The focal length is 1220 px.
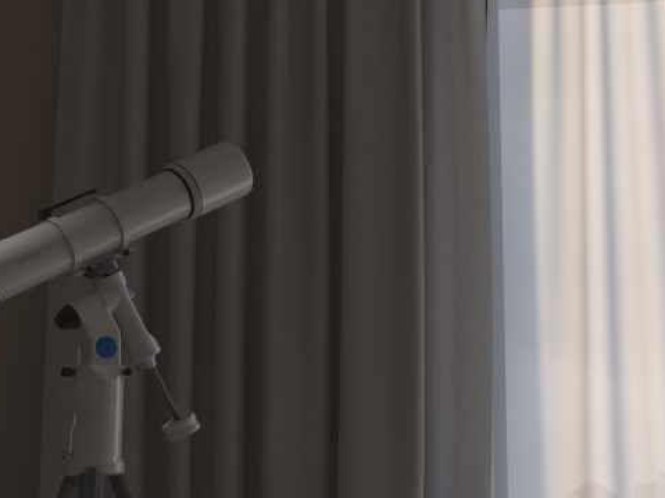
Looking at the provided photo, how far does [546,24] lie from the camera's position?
3137mm

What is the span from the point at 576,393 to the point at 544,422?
4.1 inches

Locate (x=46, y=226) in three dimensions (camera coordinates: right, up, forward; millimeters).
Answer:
(-504, 39, 2337)

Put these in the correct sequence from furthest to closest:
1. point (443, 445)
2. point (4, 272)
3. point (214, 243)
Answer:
1. point (214, 243)
2. point (443, 445)
3. point (4, 272)

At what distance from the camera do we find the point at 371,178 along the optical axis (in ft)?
9.74

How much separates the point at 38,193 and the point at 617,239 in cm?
144

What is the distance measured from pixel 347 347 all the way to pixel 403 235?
0.98 ft

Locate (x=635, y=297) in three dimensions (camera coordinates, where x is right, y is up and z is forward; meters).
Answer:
(0.74, -0.12, 2.94)

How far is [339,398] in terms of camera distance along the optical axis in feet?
9.68

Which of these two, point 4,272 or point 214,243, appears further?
point 214,243

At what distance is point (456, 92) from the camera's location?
9.93 feet

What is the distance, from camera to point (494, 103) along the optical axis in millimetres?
3078

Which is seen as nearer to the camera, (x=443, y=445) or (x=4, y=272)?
(x=4, y=272)

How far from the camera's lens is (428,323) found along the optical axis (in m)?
2.97

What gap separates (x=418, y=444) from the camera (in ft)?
9.10

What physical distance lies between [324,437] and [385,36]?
1001 millimetres

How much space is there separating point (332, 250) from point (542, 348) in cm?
56

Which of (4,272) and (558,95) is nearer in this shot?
(4,272)

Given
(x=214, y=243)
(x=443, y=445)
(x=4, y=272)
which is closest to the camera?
(x=4, y=272)

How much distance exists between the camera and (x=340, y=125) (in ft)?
10.2

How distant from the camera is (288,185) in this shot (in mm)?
3002

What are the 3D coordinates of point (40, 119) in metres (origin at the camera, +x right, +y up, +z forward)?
(-0.71, 0.32, 3.24)

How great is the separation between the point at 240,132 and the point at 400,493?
944 millimetres
